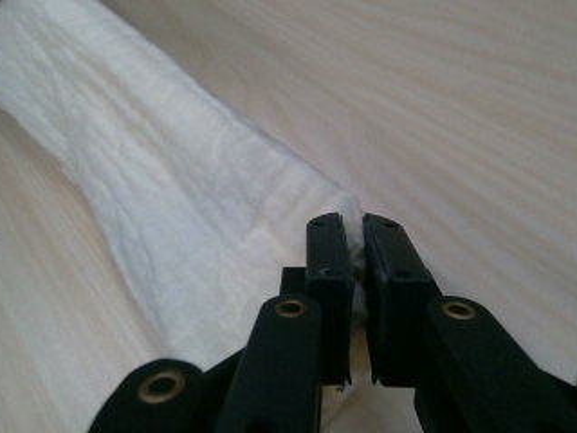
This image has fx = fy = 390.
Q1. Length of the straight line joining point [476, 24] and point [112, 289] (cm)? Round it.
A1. 23 centimetres

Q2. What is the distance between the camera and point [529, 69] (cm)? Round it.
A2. 19 centimetres

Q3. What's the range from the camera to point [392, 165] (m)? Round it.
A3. 0.18 metres

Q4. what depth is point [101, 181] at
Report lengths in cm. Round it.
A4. 18 centimetres

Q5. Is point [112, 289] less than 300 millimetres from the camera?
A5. yes

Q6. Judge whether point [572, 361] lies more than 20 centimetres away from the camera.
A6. no

